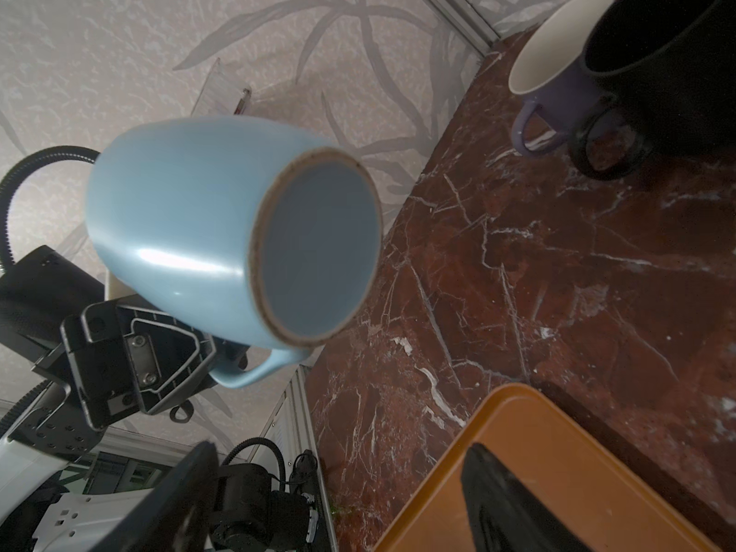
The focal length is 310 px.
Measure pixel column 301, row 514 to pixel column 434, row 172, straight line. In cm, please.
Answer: That's roughly 54.1 cm.
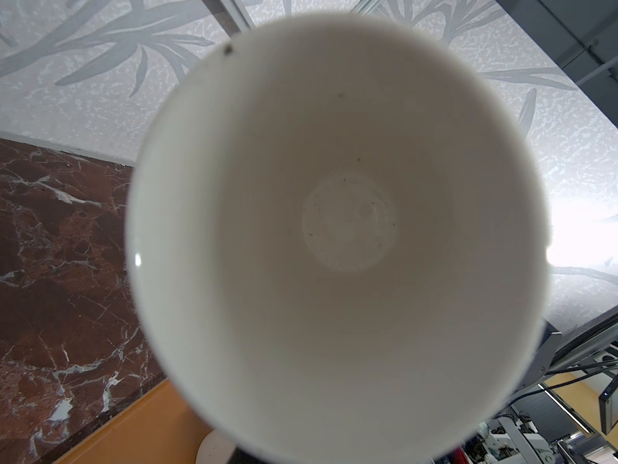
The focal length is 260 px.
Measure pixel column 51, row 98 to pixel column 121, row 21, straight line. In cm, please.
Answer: That's roughly 16.4 cm.
